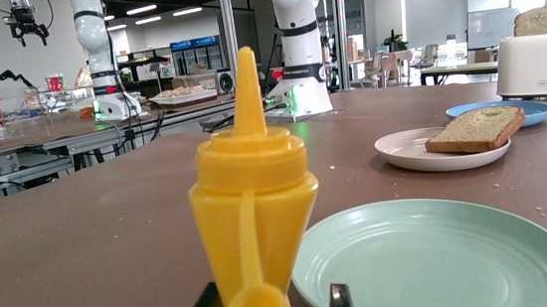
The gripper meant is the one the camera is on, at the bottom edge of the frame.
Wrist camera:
<question>Hey, is the yellow squeeze bottle at 253,197 within 0.04 meters of your fingertips right now? (Y/N)</question>
<answer>N</answer>
